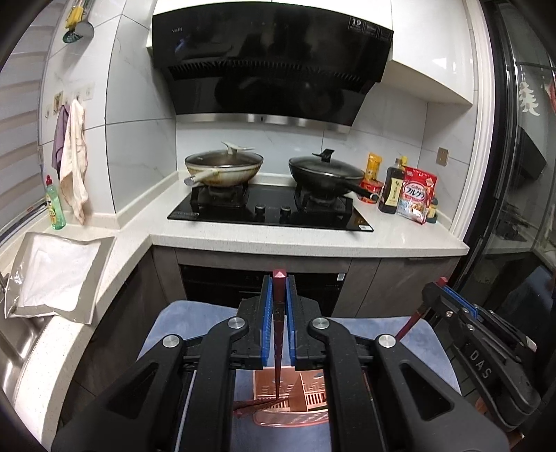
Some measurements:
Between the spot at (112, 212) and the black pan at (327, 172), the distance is 77.4 cm.
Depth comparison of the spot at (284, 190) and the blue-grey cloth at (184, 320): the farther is the spot at (284, 190).
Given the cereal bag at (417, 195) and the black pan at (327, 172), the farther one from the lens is the cereal bag.
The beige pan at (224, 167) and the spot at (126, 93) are 47.6 cm apart.
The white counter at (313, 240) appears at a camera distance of 66.6 cm.
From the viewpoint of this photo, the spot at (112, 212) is 56.7 cm away.
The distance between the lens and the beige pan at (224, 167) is 71.4 cm.
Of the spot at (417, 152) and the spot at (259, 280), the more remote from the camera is the spot at (417, 152).
